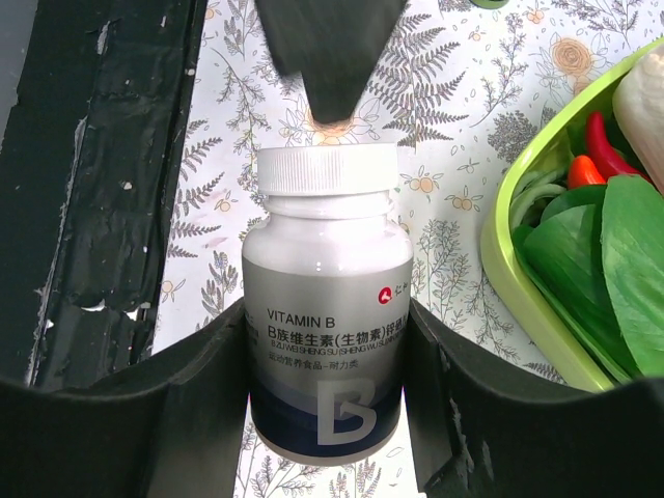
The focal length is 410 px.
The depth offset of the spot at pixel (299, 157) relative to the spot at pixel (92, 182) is -8.3 inches.
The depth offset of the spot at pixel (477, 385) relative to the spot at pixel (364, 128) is -10.5 inches.
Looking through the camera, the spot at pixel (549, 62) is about 14.6 inches away.
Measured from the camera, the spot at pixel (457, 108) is 13.8 inches away.
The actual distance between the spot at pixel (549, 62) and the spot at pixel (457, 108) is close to 4.2 inches.
